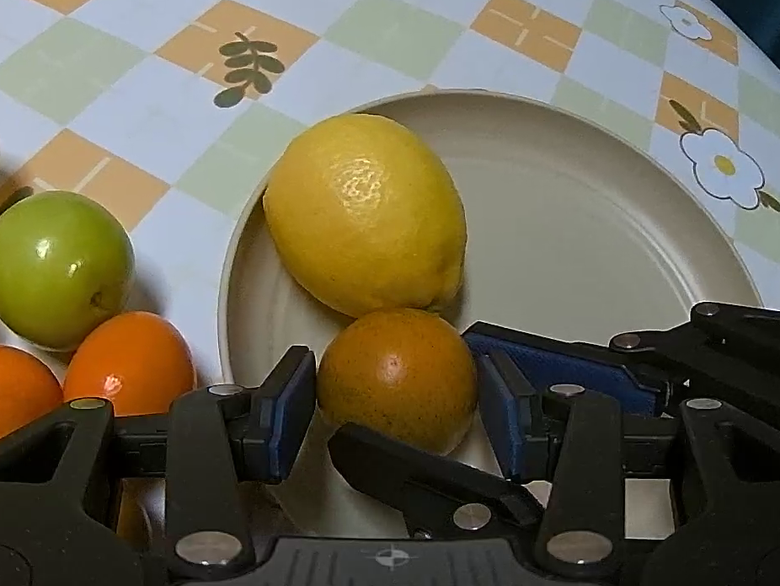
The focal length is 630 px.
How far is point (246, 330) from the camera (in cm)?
17.1
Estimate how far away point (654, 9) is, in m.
0.390
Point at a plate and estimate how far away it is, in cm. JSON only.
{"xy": [588, 242], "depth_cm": 23.7}
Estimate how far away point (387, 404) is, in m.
0.146
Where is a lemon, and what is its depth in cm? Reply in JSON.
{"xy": [364, 212], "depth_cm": 16.8}
